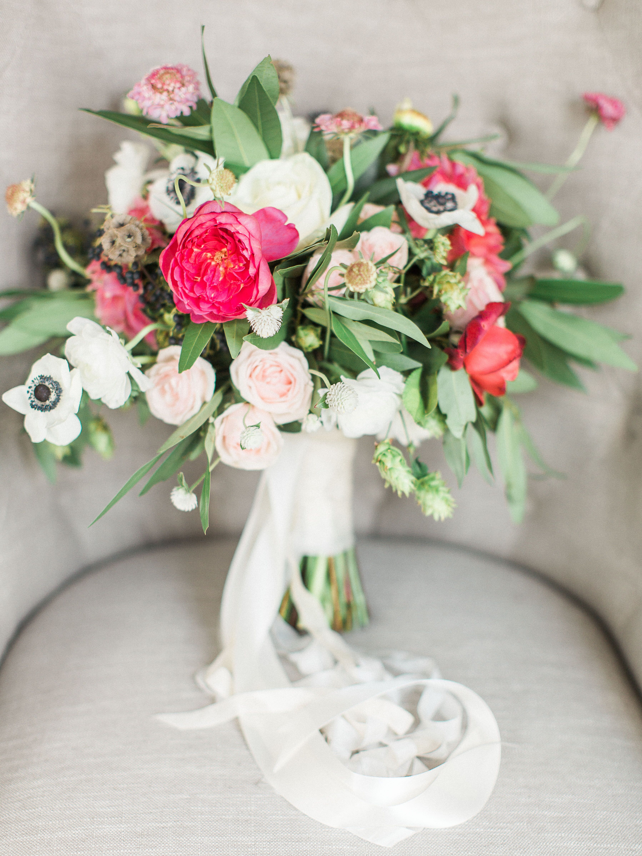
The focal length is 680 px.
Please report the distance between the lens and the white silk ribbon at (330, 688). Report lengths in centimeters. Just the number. 55.6
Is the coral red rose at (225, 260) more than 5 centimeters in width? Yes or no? yes
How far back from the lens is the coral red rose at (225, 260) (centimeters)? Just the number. 40.5
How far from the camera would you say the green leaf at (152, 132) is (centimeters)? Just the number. 47.8
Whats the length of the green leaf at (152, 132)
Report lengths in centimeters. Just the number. 9.6
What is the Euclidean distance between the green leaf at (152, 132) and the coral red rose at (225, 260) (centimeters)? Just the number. 14.4
